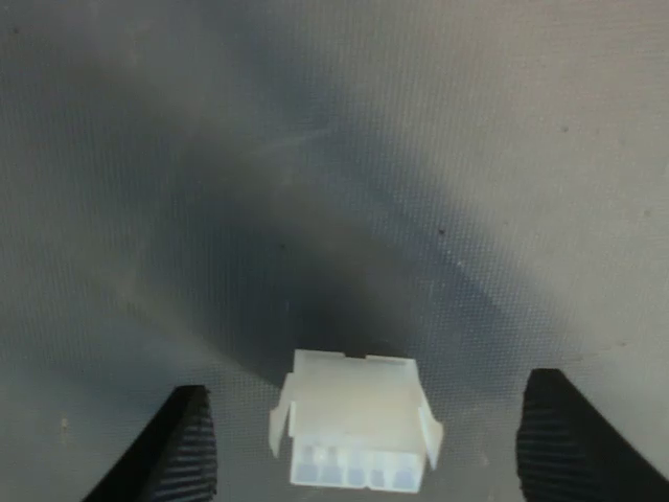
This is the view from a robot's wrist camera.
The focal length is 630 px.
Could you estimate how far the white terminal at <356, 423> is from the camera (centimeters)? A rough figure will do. about 11 cm
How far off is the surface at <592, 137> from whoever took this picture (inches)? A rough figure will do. about 4 in
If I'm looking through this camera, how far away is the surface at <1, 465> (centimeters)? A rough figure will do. about 14 cm
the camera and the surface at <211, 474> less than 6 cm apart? no
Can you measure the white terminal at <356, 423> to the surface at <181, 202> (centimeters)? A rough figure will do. about 5 cm
